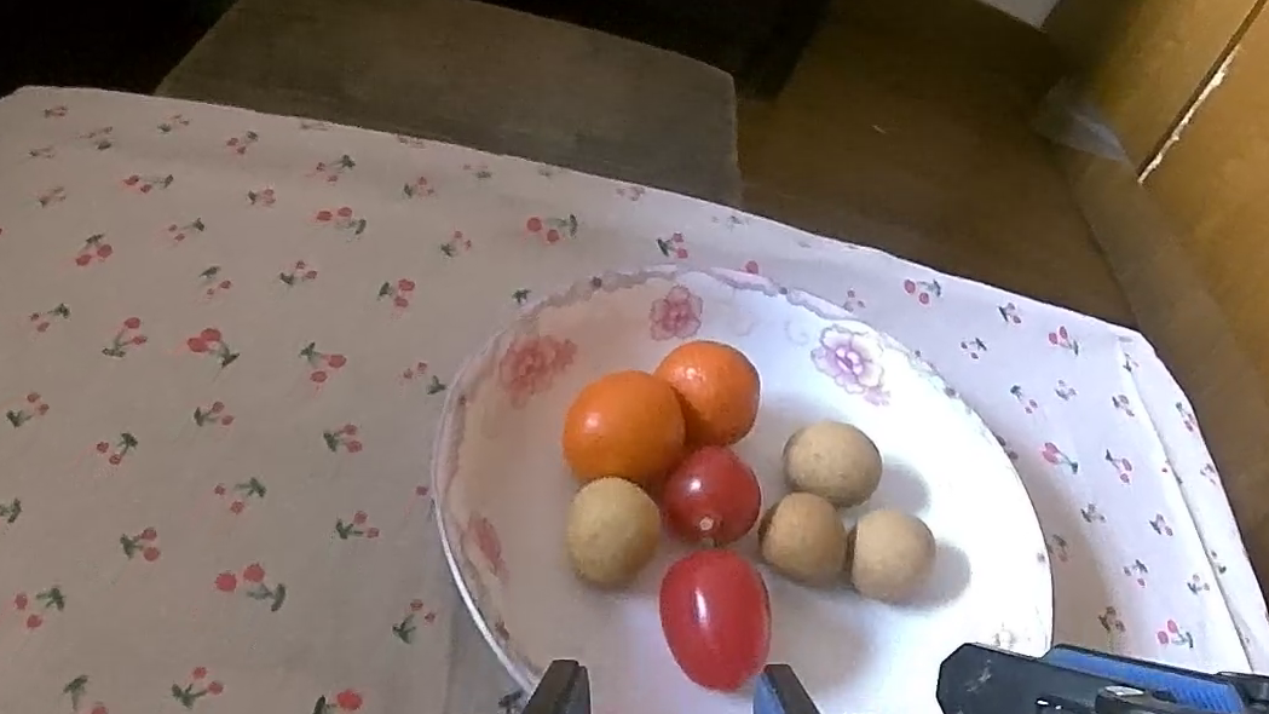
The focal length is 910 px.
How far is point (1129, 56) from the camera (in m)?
1.059
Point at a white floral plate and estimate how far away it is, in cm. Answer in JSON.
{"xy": [502, 485], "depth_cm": 24.4}
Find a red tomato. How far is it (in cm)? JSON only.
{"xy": [711, 589], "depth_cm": 22.5}
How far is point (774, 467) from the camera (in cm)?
29.5
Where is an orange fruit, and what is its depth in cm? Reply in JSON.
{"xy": [717, 387], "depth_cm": 26.8}
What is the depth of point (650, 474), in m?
0.254
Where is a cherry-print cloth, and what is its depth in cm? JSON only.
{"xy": [73, 496], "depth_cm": 21.1}
